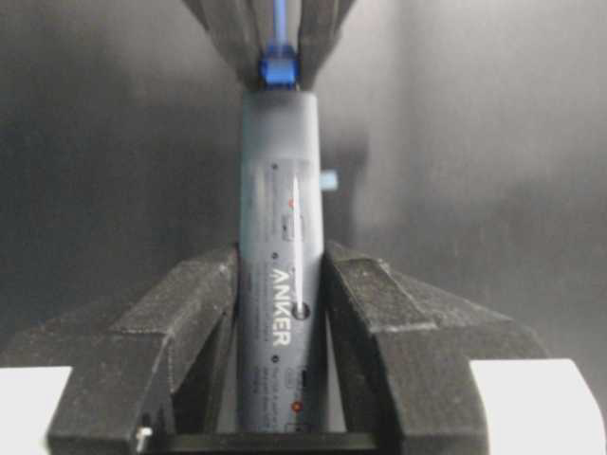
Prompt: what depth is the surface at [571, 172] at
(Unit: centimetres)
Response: 15.9 cm

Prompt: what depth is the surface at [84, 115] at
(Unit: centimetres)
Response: 15.7 cm

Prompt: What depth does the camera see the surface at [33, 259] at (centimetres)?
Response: 15.4 cm

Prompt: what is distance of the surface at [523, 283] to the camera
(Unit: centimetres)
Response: 15.7 cm

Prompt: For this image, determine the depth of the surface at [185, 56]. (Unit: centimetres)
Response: 15.8 cm

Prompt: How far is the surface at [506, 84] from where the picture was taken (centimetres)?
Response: 15.9 cm

